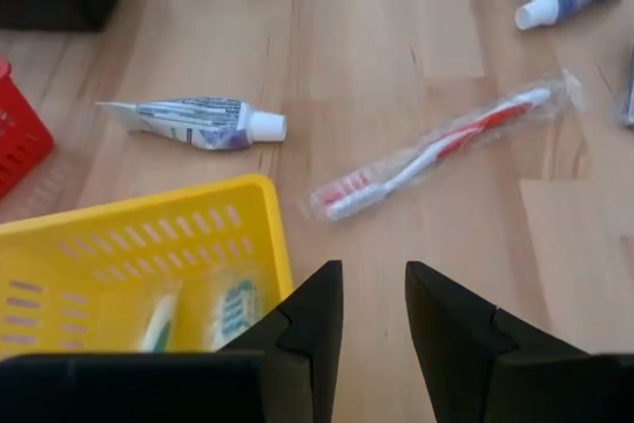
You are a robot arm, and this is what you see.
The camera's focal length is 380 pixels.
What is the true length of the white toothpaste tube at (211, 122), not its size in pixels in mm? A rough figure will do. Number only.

97

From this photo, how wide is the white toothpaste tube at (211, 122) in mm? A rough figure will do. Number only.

27

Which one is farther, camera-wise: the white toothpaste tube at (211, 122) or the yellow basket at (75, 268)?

white toothpaste tube

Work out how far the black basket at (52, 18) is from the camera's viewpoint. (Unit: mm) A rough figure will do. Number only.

260

